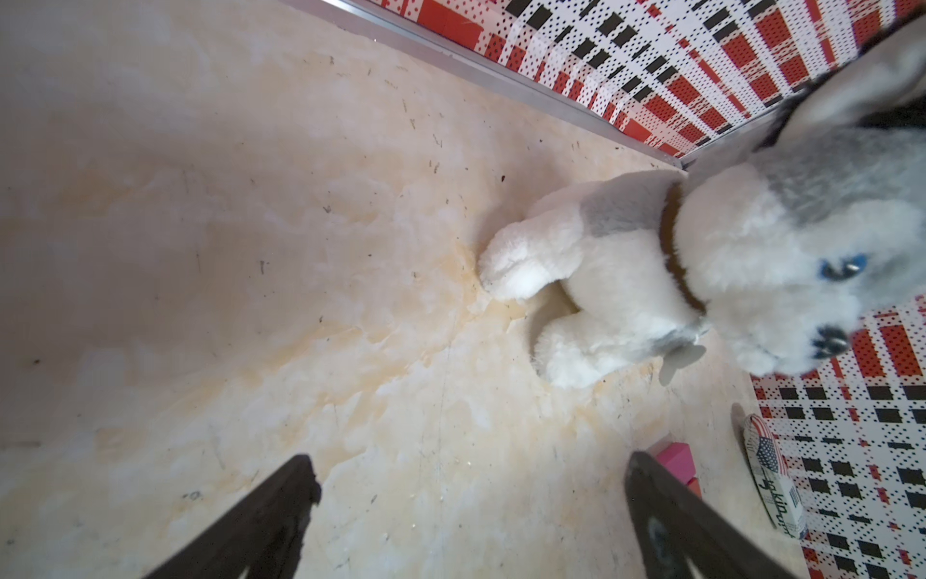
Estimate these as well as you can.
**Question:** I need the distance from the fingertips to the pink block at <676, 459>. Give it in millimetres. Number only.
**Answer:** 323

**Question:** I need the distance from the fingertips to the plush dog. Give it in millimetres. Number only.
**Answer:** 148

